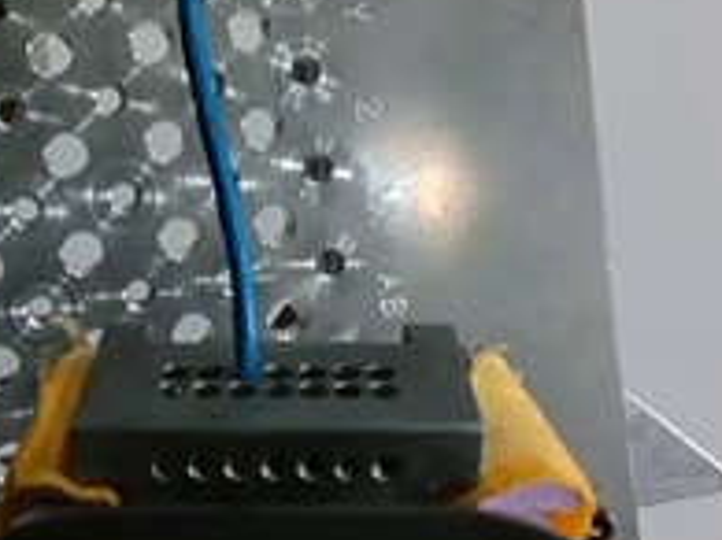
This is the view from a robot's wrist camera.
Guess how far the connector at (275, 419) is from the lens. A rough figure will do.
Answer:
Close to 11 cm.
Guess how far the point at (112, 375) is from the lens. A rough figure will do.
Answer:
Close to 11 cm.
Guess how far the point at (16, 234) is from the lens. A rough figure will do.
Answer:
Close to 21 cm.
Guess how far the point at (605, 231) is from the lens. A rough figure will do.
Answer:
Close to 25 cm.
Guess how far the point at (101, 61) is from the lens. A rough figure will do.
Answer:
Close to 22 cm.
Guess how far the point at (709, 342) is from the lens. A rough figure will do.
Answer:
Close to 27 cm.
